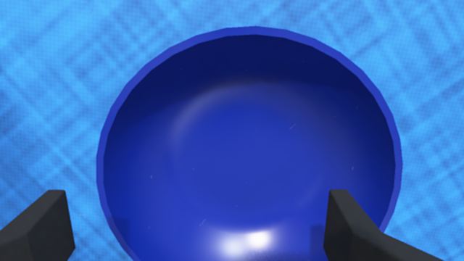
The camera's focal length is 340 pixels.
- Fingertips to the bowl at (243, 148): how far? Round it. Don't use digits.
- seven centimetres
- Determine if the end effector, advanced 14 centimetres along its pointing direction, would still be short of the point at (264, 102).
- no
- how far sideways is the point at (6, 187) from the tool tip
Round it. Don't use digits.
- left by eleven centimetres
- how far to strafe and how far to raise or lower to aim at the point at (264, 102)
Round it. Don't use digits.
- right by three centimetres, then up by two centimetres
